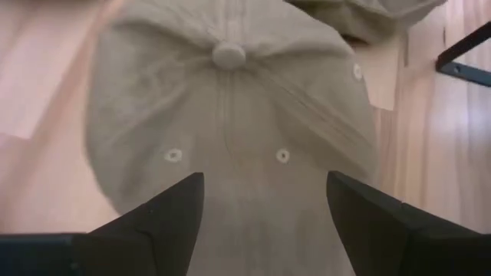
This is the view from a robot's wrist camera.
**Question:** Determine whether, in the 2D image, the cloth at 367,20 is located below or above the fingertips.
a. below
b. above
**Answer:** b. above

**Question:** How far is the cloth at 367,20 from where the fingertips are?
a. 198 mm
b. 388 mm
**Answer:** a. 198 mm

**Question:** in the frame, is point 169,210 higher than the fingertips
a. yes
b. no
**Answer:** b. no

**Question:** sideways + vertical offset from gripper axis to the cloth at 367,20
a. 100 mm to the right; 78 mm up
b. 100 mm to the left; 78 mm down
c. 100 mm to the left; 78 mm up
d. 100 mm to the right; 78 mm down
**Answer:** a. 100 mm to the right; 78 mm up

